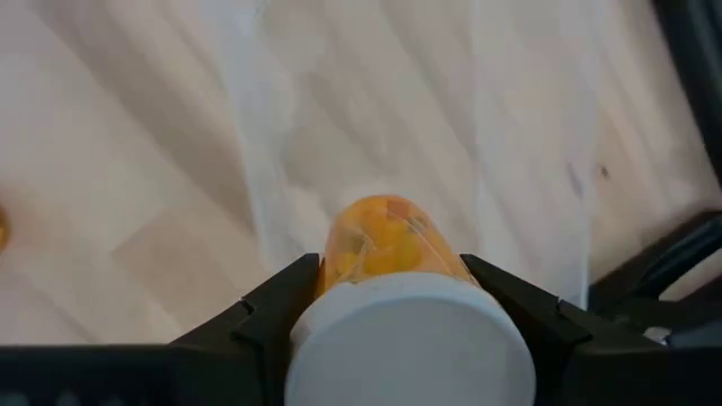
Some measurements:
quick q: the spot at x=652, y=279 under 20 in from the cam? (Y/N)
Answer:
Y
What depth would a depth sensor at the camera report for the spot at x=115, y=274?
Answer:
The depth of the spot at x=115, y=274 is 8.7 in.
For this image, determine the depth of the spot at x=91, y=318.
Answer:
The spot at x=91, y=318 lies at roughly 8.9 in from the camera.
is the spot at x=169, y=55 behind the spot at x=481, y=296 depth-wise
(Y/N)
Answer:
Y
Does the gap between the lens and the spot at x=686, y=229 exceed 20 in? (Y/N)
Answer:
N
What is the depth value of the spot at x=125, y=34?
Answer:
Looking through the camera, the spot at x=125, y=34 is about 7.4 in away.
